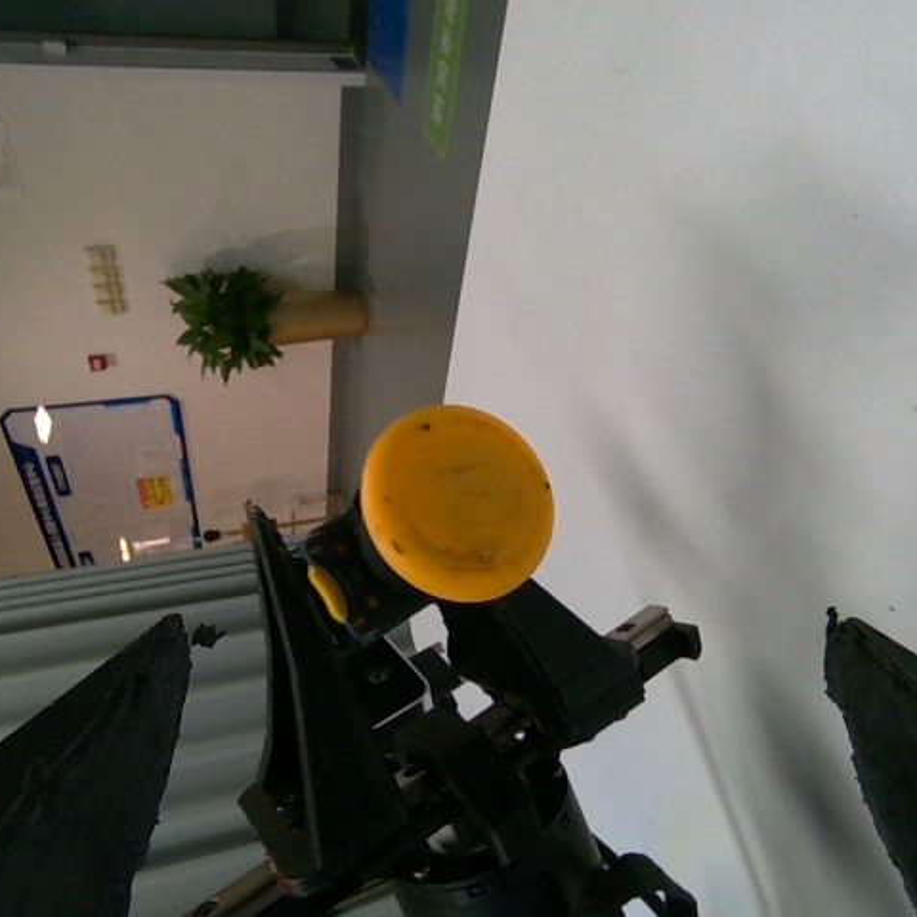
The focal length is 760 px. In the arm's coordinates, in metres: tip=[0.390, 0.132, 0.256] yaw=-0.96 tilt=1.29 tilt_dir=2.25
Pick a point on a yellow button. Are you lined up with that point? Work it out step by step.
Yellow button: at (457, 495)
Going straight down, the gripper lands: right of the image
Gap right in the image ≈ -0.041 m
Gap up in the image ≈ -0.008 m
Image right, in the arm's axes = (cos(yaw), sin(yaw)) = (cos(-0.96), sin(-0.96)) = (0.574, -0.819)
Image up, in the arm's axes = (-sin(yaw), cos(yaw)) = (0.819, 0.574)
Move = gap right * image right + gap up * image up = -0.041 * (0.574, -0.819) + (-0.008) * (0.819, 0.574) = (-0.030, 0.029) m
New position = tip + move = (0.390, 0.132) + (-0.030, 0.029) = (0.360, 0.161) m
Length of the move = sqrt((-0.030)^2 + 0.029^2) = 0.042 m
Lined up (within 0.02 m)? 0.042 >= 0.02, so no
